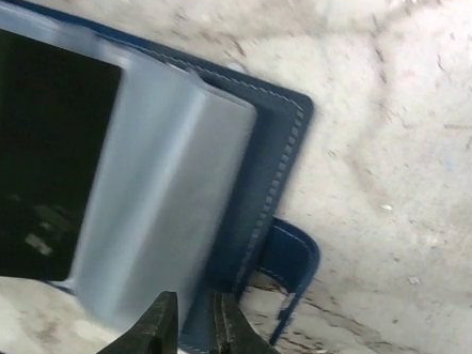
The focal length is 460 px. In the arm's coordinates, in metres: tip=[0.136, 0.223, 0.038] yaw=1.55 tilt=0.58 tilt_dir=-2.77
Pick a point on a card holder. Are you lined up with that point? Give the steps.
Card holder: at (257, 241)
Going straight down, the gripper lands at: (212, 272)
Offset right in the image ≈ 0.017 m
Offset up in the image ≈ 0.013 m
Image right, in the arm's axes = (cos(yaw), sin(yaw)) = (cos(1.55), sin(1.55)) = (0.021, 1.000)
Image up, in the arm's axes = (-sin(yaw), cos(yaw)) = (-1.000, 0.021)
Move = offset right × image right + offset up × image up = 0.017 × (0.021, 1.000) + 0.013 × (-1.000, 0.021) = (-0.013, 0.017) m
New position = tip + move = (0.136, 0.223) + (-0.013, 0.017) = (0.123, 0.240) m
Length of the move = √((-0.013)² + 0.017²) = 0.021 m
Lined up (within 0.02 m)? 0.021 ≥ 0.02, so no
